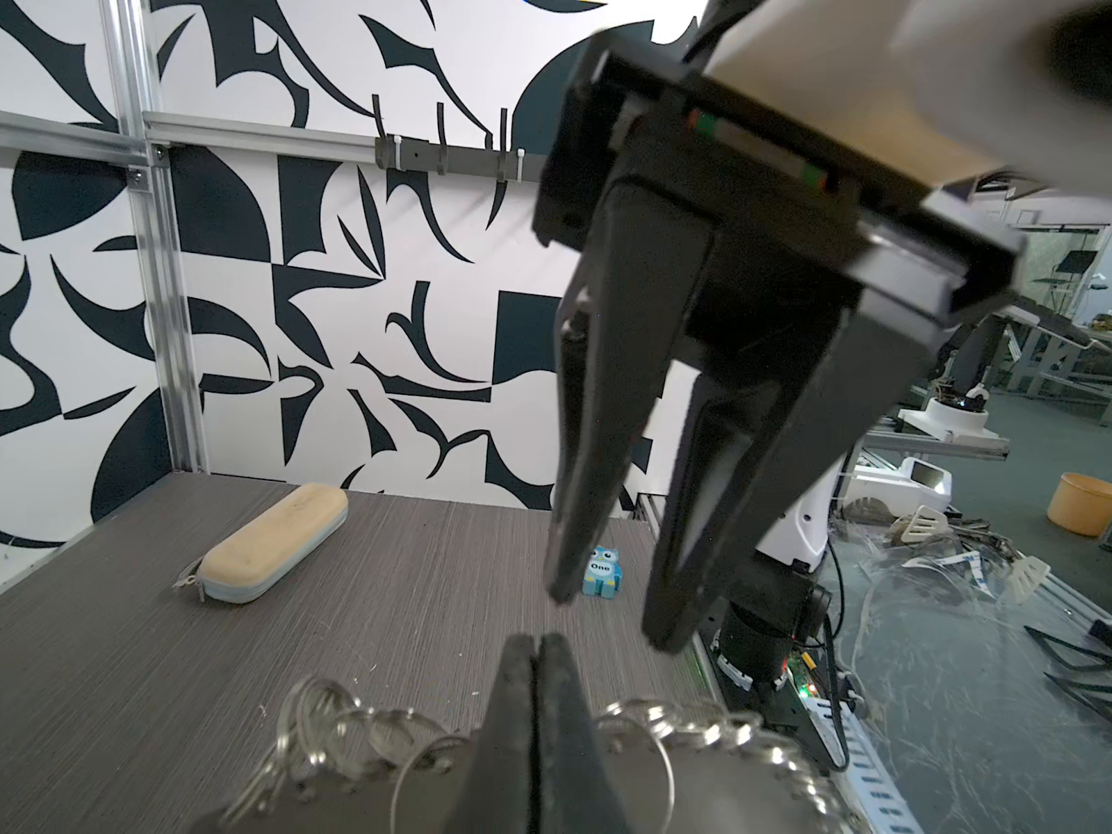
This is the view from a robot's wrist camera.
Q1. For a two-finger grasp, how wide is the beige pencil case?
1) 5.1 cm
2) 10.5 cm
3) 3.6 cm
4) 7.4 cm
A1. 4)

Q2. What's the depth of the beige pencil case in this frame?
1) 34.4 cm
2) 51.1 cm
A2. 2)

